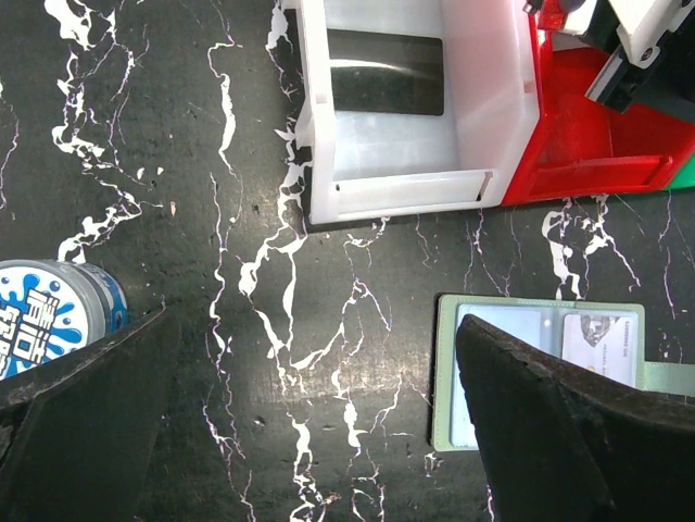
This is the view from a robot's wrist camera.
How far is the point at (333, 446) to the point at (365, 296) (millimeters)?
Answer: 100 mm
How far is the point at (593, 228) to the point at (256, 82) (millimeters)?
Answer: 258 mm
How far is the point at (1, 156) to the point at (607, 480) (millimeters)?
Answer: 324 mm
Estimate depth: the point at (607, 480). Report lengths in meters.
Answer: 0.073 m
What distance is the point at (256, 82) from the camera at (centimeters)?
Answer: 29.8 cm
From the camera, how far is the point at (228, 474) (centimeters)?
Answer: 28.9 cm
